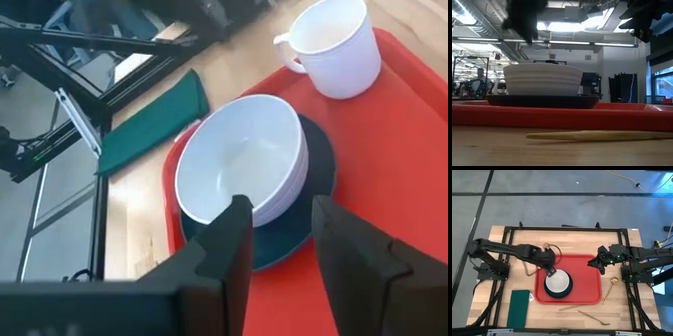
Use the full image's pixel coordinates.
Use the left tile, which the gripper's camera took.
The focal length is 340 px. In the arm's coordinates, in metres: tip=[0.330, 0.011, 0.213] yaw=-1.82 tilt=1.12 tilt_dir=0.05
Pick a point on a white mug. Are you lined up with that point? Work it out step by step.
White mug: at (333, 45)
Spot straight below the gripper: (418, 334)
Error right in the picture ≈ 0.006 m (measured parallel to the ground, though from here the point appears left of the landing spot)
Error up in the picture ≈ 0.246 m
Picture right, in the arm's axes = (cos(yaw), sin(yaw)) = (cos(-1.82), sin(-1.82)) = (-0.247, -0.969)
Picture up, in the arm's axes = (-sin(yaw), cos(yaw)) = (0.969, -0.247)
Move = error right * picture right + error up * picture up = 0.006 * (-0.247, -0.969) + 0.246 * (0.969, -0.247) = (0.237, -0.067) m
New position = tip + move = (0.330, 0.011) + (0.237, -0.067) = (0.567, -0.056) m
Distance to move = sqrt(0.237^2 + (-0.067)^2) = 0.246 m
Lined up (within 0.02 m)? 0.246 >= 0.02, so no
